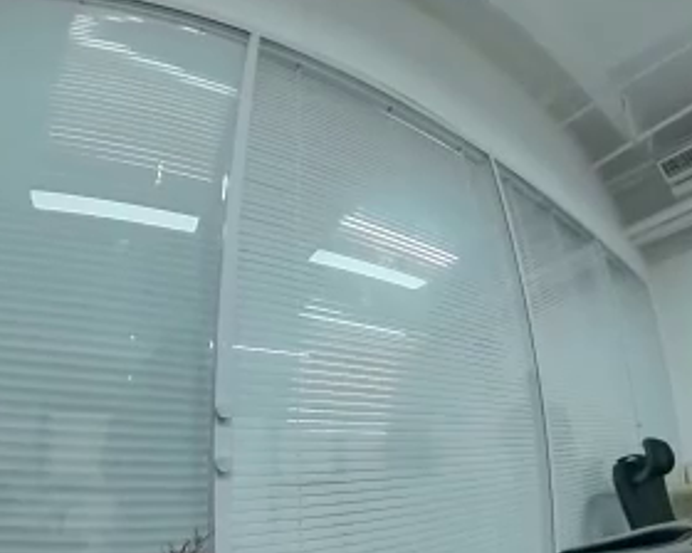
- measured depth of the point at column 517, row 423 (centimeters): 106.2
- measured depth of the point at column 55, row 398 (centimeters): 48.5
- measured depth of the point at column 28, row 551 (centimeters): 34.7
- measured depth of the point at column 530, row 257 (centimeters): 153.3
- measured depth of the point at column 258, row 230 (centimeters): 84.6
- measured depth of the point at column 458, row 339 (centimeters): 105.6
